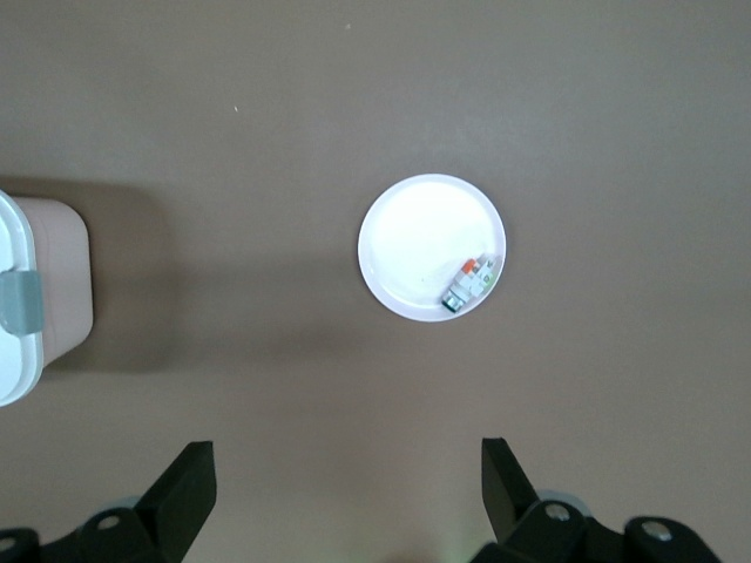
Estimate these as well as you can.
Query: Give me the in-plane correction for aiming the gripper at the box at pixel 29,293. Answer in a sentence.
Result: Move the gripper 34 cm left and 2 cm up.
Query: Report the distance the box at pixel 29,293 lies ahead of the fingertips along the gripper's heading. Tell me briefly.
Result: 29 cm in the pointing direction.
